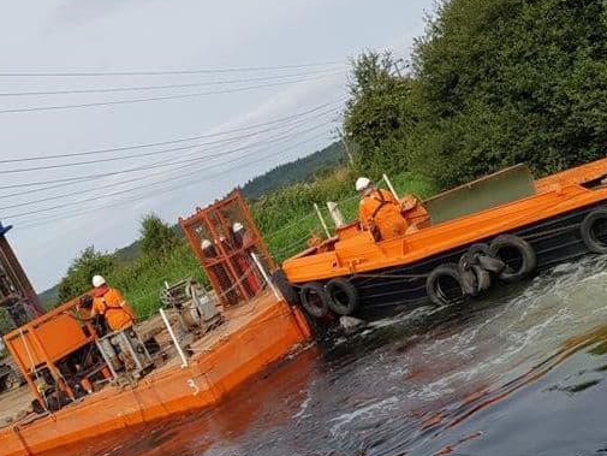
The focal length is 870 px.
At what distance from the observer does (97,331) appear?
15624 mm

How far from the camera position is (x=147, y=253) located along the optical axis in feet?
122

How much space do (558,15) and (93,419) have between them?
13.0 meters

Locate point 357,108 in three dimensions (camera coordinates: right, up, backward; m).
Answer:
(2.03, 4.51, -33.78)

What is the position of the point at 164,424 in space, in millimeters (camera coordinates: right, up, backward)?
(-2210, -3106, -13458)

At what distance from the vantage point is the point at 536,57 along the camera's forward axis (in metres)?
19.7

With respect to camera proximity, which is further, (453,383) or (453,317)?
(453,317)

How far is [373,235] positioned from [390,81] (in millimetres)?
20638

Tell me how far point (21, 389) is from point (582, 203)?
14554 mm

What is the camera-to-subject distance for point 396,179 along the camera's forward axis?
98.3 feet

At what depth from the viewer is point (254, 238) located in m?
17.5

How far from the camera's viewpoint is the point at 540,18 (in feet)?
63.9

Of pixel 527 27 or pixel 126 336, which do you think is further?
pixel 527 27

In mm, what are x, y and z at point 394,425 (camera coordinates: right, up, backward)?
(942, -2041, -8927)

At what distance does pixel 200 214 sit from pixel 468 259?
5912 mm

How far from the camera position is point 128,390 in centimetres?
1406

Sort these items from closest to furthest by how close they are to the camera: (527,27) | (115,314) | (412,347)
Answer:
(412,347)
(115,314)
(527,27)

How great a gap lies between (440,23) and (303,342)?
995 centimetres

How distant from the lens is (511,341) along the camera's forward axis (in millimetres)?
10261

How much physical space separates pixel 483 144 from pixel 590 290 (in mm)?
10237

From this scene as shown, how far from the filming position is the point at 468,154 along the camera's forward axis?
69.9ft

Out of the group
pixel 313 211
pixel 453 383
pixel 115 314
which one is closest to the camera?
pixel 453 383

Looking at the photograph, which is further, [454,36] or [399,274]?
[454,36]
